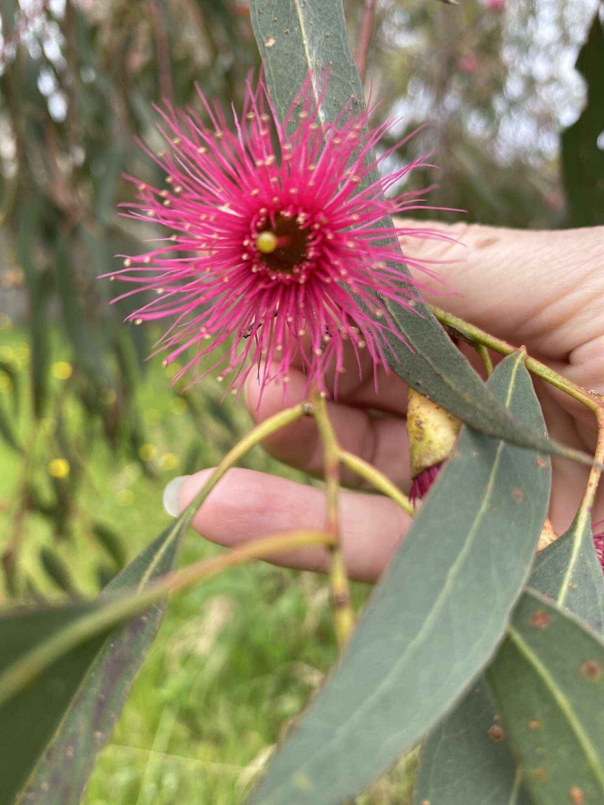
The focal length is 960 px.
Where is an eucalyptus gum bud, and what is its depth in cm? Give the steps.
Position in the image: (428, 432)
Edge pixels: (425, 397), (431, 466)
Size in the image = √((431 − 425)² + (466 − 397)²) = 69 px
Real size ≈ 1.1 cm
Depth = focal length × real size ÷ size in the image = 960 × 1.1 ÷ 69 = 15.3 cm
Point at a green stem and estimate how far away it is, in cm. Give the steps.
Position in the image: (333, 524)
Edge pixels: (319, 394), (343, 645)
Size in the image = √((343 − 319)² + (645 − 394)²) = 252 px
Real size ≈ 3.2 cm
Depth = focal length × real size ÷ size in the image = 960 × 3.2 ÷ 252 = 12.2 cm
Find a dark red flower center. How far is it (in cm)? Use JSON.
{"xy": [282, 244], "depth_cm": 16.1}
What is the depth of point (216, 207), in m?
0.164
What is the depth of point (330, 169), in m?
0.158
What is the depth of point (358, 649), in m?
0.113
